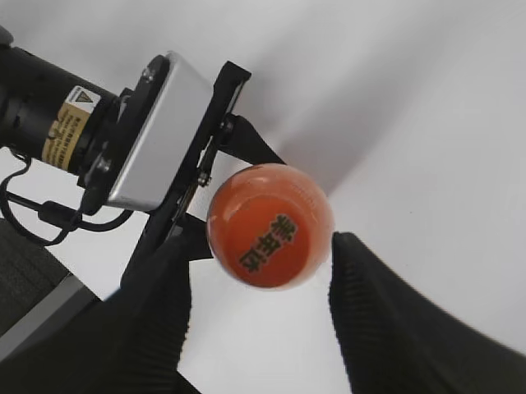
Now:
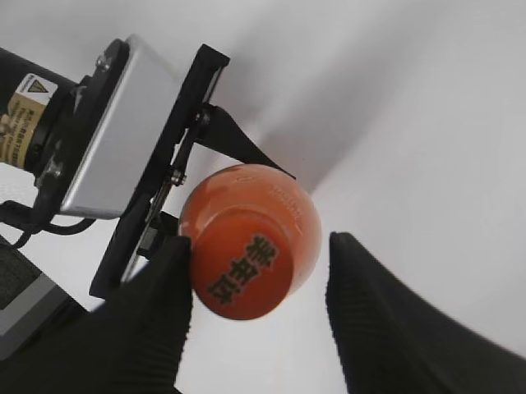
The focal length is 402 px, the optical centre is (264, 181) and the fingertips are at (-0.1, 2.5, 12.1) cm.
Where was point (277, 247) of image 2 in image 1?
[297, 224]
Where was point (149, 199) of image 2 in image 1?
[177, 199]
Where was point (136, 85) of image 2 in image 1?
[175, 94]
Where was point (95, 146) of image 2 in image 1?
[140, 145]
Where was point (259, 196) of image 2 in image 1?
[279, 187]
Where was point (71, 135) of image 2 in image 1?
[117, 136]
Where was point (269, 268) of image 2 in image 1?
[290, 242]
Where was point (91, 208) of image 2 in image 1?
[134, 199]
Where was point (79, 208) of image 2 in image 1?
[124, 199]
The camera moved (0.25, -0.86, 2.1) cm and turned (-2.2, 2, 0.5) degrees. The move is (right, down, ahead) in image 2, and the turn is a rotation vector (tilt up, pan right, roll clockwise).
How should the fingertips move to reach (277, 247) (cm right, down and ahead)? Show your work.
Match in image 1: (297, 224)
Lens distortion: small
Without the rotation = (297, 224) rotated by (2.2, -2, -0.5) degrees = (283, 208)
Parallax in y = 208 − 247 = -39 px
Pixels from centre = 208 − 181 = 27 px
Depth = (focal length × move down − pixels from centre × move ahead) ÷ parallax = (402 × (-0.86) − 27 × 2.1) ÷ (-39) = (-345.72 − 56.7) ÷ (-39) = -402.42 ÷ (-39) = 10.3 cm
Right of the camera = (x − centre x) × depth ÷ focal length = (277 − 264) × 10.3 ÷ 402 = 0.3 cm
Down from the camera = (y − centre y) × depth ÷ focal length = (247 − 181) × 10.3 ÷ 402 = 1.7 cm
From the fingertips = (right, down, depth) − fingertips = (0.3, 1.7, 10.3) − (-0.1, 2.5, 12.1) = (0.4, -0.8, -1.8) cm
Is that point where the fingertips would close? maybe
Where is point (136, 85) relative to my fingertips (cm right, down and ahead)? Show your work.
Match in image 1: (175, 94)
Lens distortion: small
Without the rotation = (175, 94) rotated by (2.2, -2, -0.5) degrees = (158, 78)
Parallax in x = 158 − 136 = 22 px
Pixels from centre = 158 − 264 = -106 px
Depth = (focal length × move right − pixels from centre × move ahead) ÷ parallax = (402 × 0.25 − (-106) × 2.1) ÷ 22 = (100.5 − (-222.6)) ÷ 22 = 323.1 ÷ 22 = 14.7 cm
Right of the camera = (x − centre x) × depth ÷ focal length = (136 − 264) × 14.7 ÷ 402 = -4.7 cm
Down from the camera = (y − centre y) × depth ÷ focal length = (85 − 181) × 14.7 ÷ 402 = -3.5 cm
From the fingertips = (right, down, depth) − fingertips = (-4.7, -3.5, 14.7) − (-0.1, 2.5, 12.1) = (-4.6, -6.0, 2.6) cm
Is that point where the fingertips would close? no
